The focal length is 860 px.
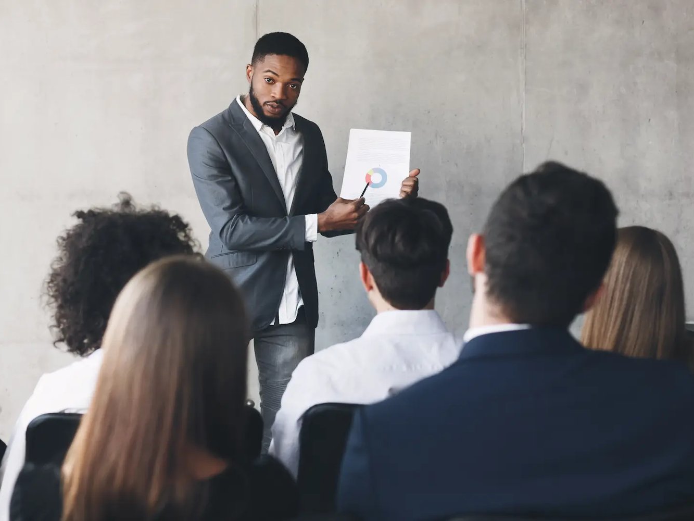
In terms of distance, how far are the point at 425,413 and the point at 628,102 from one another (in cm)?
302

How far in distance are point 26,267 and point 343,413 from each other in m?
2.45

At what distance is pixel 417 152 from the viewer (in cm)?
369

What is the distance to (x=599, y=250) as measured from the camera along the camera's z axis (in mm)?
1182

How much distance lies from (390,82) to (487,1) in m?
0.54

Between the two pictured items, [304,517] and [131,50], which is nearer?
[304,517]

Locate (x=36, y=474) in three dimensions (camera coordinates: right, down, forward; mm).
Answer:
(-418, 288, 1144)

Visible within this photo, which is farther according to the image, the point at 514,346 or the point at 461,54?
the point at 461,54

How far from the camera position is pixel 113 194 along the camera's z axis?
3.60 m

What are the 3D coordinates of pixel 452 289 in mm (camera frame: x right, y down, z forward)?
(458, 126, 3750)

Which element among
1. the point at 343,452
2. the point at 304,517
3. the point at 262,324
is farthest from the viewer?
the point at 262,324

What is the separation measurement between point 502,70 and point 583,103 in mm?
383

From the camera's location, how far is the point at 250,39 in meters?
3.58

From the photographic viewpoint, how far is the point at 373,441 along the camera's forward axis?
1.08 m

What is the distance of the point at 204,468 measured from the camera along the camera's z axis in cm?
111

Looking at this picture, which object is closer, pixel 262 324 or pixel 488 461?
pixel 488 461

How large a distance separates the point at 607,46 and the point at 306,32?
1299 millimetres

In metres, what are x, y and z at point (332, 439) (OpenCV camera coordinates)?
(-0.03, 0.33, 1.59)

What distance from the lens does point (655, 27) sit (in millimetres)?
3752

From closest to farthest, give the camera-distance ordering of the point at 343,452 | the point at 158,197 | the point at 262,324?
the point at 343,452 → the point at 262,324 → the point at 158,197

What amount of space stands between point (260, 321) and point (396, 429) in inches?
78.4

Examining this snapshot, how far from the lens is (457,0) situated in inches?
144

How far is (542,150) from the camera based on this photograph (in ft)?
12.2
